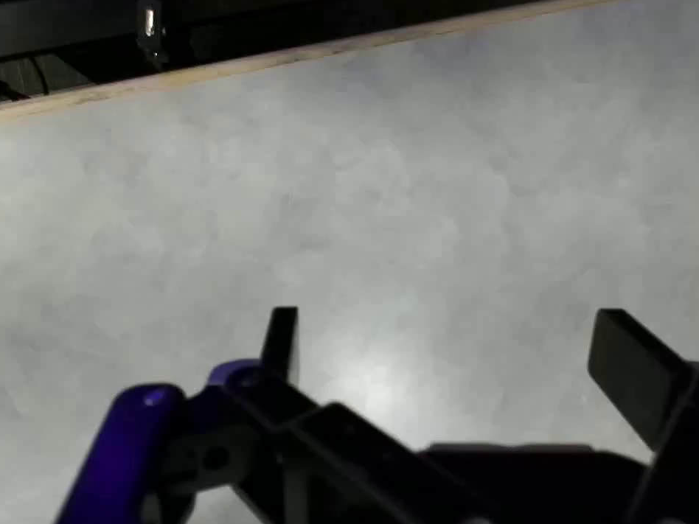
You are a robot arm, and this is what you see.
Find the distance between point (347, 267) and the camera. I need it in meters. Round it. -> It's 0.44 meters away.
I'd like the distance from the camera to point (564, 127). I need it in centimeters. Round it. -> 46 centimeters from the camera.
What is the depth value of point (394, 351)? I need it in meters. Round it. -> Depth: 0.46 meters.
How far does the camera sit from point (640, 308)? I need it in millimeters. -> Somewhere near 496 millimeters.
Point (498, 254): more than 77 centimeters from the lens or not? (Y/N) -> N
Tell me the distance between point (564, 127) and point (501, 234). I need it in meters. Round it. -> The distance is about 0.11 meters.
